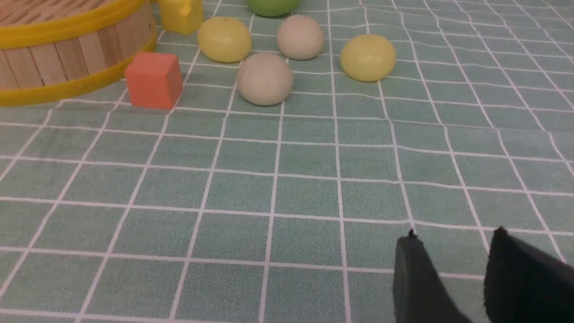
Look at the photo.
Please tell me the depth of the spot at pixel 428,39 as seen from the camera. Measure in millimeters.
~497mm.

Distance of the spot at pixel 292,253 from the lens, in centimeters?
~25.6cm.

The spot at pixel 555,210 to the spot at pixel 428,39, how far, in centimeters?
~27.6cm.

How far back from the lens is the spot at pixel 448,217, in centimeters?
~28.5cm.

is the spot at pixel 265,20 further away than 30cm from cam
Yes.

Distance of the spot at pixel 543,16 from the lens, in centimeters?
~57.5cm.

